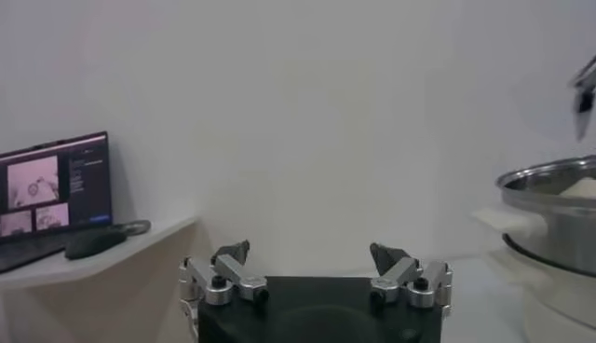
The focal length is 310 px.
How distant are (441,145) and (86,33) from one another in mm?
954

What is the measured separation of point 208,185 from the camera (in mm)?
788

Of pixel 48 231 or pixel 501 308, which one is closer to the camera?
pixel 501 308

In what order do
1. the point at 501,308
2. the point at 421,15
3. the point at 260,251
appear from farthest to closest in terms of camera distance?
1. the point at 260,251
2. the point at 421,15
3. the point at 501,308

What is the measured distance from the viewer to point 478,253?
69.3 centimetres

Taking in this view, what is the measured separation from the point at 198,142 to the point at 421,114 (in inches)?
21.43

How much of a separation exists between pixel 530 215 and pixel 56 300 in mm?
1168

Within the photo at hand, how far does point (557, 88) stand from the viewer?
2.108ft

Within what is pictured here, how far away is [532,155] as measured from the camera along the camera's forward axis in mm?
662

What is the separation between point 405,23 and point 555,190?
45.6cm

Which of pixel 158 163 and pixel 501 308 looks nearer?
pixel 501 308

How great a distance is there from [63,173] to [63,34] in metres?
0.379

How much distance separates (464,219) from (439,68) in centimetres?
34.5

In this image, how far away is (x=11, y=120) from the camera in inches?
34.19

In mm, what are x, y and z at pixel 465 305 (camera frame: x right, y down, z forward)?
(284, 226, 520)

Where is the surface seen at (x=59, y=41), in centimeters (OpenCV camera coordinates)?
(-65.5, -35.7, 82.6)

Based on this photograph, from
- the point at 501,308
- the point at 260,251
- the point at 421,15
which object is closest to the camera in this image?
the point at 501,308

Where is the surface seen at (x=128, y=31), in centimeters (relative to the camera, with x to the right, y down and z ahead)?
(-44.7, -36.8, 79.0)

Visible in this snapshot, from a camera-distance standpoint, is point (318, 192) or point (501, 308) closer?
point (501, 308)

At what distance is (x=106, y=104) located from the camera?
0.817 m

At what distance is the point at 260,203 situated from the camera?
0.770 metres

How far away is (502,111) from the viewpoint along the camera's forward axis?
0.665 m

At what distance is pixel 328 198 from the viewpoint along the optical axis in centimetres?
74.2
